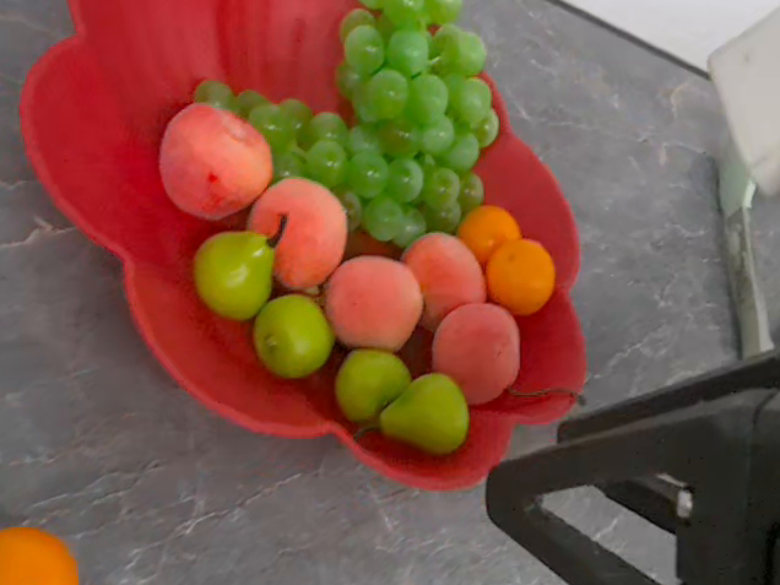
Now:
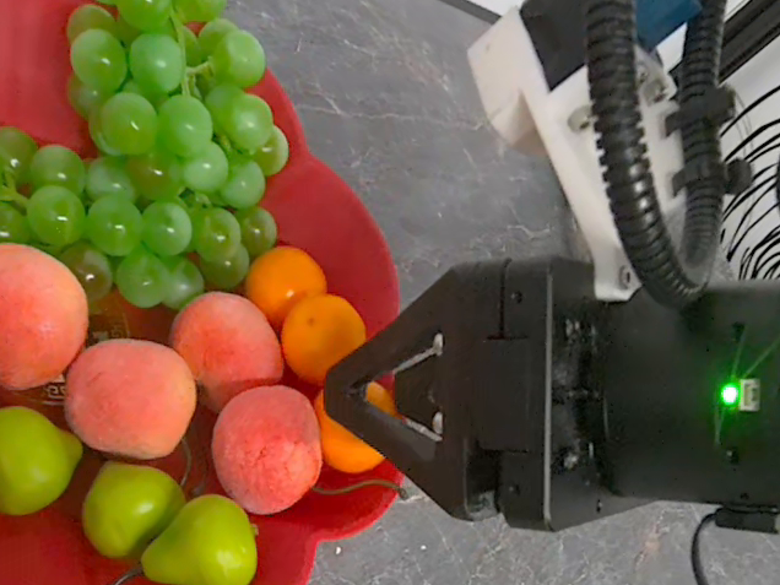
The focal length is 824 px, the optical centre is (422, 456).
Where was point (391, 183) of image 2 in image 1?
[567, 177]
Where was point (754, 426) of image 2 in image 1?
moved
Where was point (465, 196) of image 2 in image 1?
[629, 196]
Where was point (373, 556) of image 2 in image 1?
hidden
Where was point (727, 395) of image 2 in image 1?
moved
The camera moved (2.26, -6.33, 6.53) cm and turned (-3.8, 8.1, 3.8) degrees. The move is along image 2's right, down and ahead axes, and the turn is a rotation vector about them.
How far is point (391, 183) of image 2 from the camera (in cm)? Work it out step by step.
Match in image 1: (567, 177)
Lens distortion: small, but non-square pixels can throw off triangulation
Depth ~ 45.6 cm
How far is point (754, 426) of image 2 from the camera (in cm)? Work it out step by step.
Match in image 1: it moved, so can't triangulate
Depth ~ 19.9 cm
